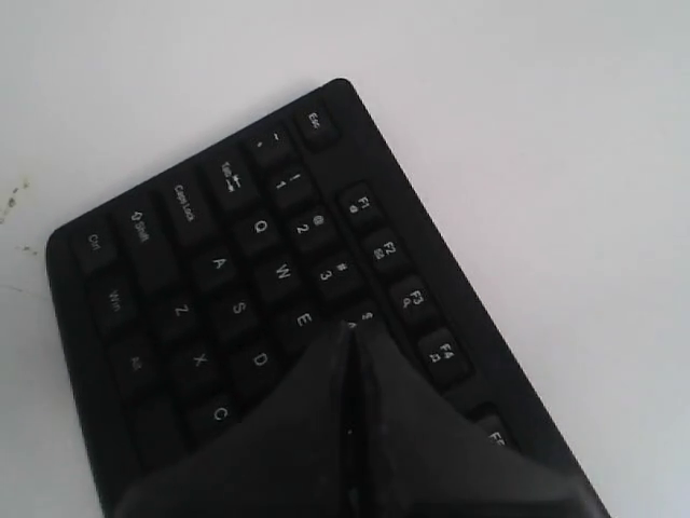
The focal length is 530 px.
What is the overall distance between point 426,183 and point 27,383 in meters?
0.176

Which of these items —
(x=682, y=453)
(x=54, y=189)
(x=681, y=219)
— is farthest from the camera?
(x=54, y=189)

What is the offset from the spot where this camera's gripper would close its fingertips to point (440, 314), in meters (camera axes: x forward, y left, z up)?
(0.057, -0.031, 0.008)

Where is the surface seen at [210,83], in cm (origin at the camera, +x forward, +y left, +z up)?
(23.8, 6.0, 6.9)

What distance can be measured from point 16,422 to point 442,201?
186 mm

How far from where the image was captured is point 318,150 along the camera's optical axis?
0.670ft

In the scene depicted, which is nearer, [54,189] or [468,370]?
[468,370]

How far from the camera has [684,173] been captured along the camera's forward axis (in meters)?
0.196

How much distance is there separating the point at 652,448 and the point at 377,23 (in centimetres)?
19.2

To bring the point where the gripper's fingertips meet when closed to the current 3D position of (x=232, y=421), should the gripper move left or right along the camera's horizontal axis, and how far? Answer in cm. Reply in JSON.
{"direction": "left", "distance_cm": 3.9}

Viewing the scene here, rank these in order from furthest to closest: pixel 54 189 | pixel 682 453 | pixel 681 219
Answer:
pixel 54 189, pixel 681 219, pixel 682 453

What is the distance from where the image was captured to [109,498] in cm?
18.1

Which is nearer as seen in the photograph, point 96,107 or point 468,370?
point 468,370

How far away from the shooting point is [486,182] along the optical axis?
0.209 m

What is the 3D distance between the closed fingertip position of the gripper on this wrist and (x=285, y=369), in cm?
6.5

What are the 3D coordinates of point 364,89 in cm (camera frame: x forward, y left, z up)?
(22.7, -0.9, 6.4)

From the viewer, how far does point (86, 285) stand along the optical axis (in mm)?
203

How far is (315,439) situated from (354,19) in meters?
0.207

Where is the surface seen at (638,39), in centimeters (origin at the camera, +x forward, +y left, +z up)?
(21.2, -11.6, 7.9)

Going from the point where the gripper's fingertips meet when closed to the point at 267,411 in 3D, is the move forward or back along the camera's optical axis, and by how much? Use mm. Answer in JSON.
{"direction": "back", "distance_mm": 43}

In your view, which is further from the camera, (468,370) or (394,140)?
(394,140)

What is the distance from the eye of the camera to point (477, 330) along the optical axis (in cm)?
17.6

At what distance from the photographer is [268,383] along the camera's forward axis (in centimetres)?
17.9

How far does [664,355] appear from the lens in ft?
0.589

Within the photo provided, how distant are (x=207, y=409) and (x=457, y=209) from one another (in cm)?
11.7

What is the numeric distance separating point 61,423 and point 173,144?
0.120 metres

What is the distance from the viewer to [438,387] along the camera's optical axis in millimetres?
171
